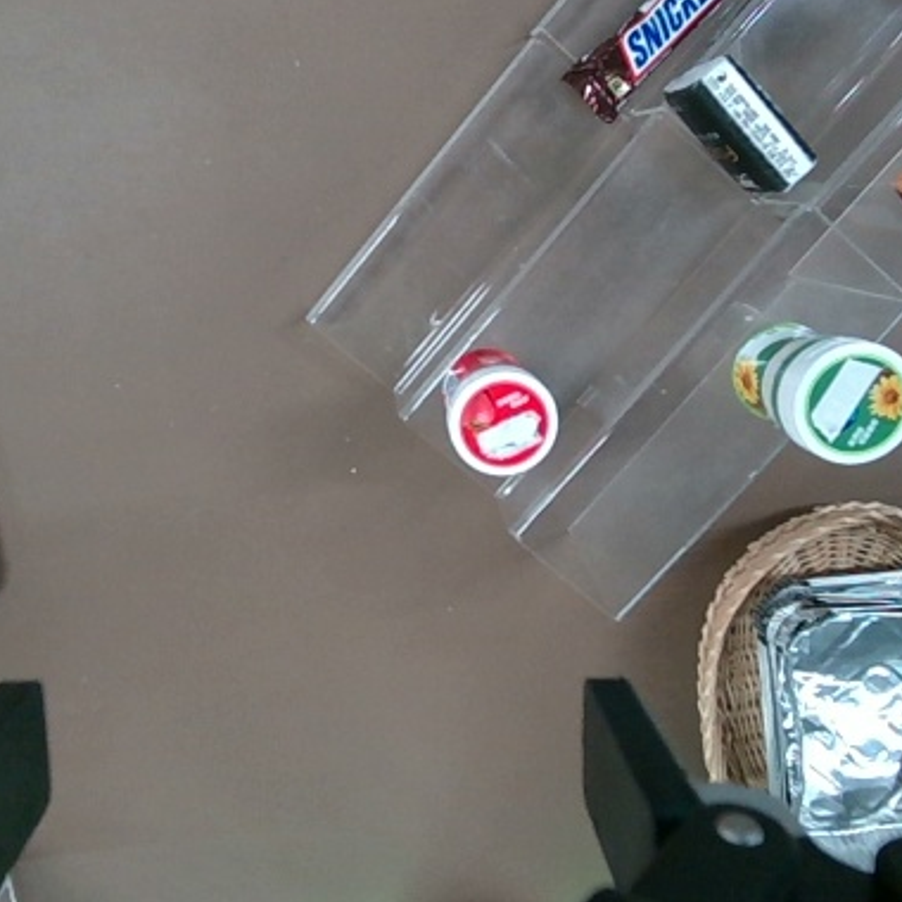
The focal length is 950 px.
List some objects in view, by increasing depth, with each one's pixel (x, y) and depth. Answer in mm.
white red container: [502, 418]; 415 mm
small black box: [732, 117]; 422 mm

